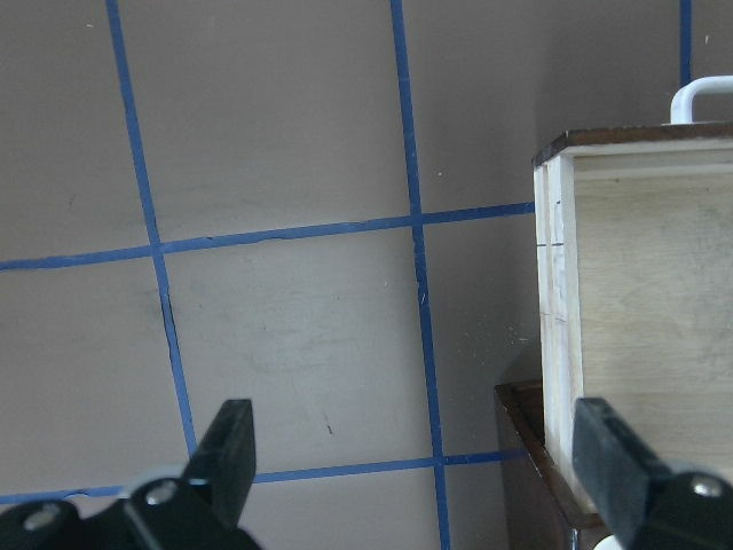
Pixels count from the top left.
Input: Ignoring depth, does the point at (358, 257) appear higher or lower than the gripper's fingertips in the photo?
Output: higher
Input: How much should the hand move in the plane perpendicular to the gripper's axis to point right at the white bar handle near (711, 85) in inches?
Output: 7.6 to the right; 4.6 up
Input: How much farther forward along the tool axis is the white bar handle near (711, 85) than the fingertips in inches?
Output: 8.0
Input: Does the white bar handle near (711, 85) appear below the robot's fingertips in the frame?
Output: no
